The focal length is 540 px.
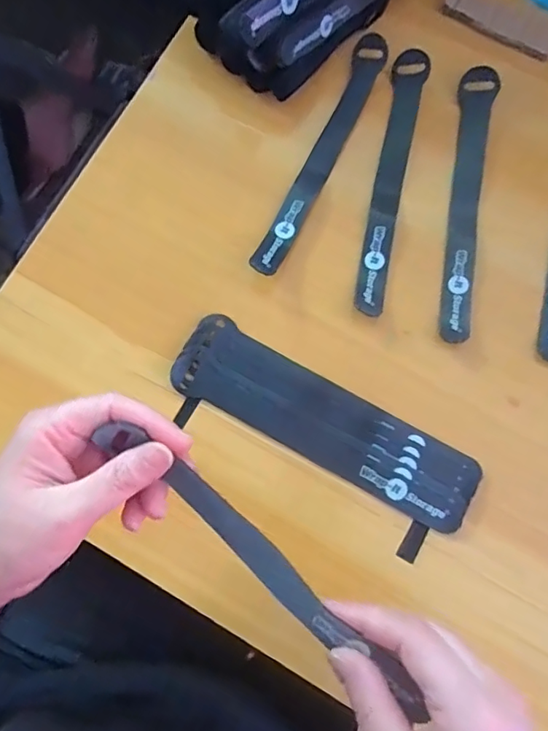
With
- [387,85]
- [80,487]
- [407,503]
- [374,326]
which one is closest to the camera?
[80,487]

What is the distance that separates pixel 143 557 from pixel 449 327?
24.0 cm

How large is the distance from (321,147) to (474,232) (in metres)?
0.127

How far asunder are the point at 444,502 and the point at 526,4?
39.6 centimetres

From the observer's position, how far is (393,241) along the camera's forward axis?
1.224ft

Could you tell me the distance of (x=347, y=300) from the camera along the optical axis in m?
0.369

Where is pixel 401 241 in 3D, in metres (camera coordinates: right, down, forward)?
(0.088, -0.086, 0.374)

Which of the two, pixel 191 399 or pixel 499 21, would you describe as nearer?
pixel 191 399

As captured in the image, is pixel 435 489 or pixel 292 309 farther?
pixel 292 309

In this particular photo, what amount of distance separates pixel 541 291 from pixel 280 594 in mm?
264

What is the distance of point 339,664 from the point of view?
238 millimetres

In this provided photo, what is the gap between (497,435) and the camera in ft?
1.116

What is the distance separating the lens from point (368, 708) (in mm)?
227

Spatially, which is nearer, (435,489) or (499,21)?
(435,489)

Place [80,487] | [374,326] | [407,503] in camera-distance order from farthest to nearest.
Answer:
[374,326]
[407,503]
[80,487]

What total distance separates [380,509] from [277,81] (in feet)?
1.002

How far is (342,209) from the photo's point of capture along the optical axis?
38.1 centimetres

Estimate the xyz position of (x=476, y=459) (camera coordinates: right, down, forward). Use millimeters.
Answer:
(127, 59, 336)

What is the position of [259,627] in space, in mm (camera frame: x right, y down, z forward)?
(-9, 157, 323)

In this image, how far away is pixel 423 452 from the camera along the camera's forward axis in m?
0.337

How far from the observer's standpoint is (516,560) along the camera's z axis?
1.074 feet

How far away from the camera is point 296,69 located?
384mm

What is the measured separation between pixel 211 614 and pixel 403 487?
0.456 feet
